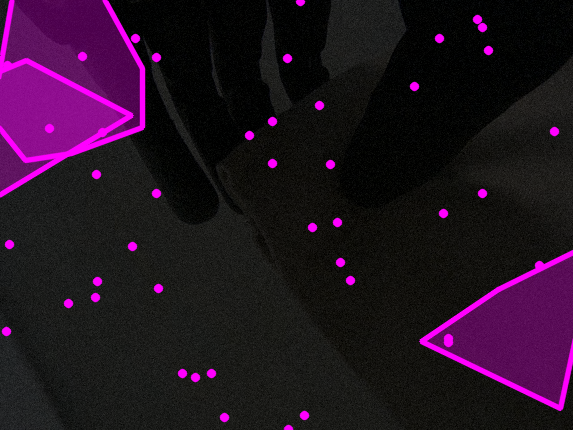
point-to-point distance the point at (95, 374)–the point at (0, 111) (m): 0.513
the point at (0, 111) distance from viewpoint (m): 0.647
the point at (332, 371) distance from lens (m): 0.506
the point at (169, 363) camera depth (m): 0.517
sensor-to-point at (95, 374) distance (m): 0.517
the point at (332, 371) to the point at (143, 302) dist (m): 0.304
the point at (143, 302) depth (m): 0.542
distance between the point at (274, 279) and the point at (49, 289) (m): 0.358
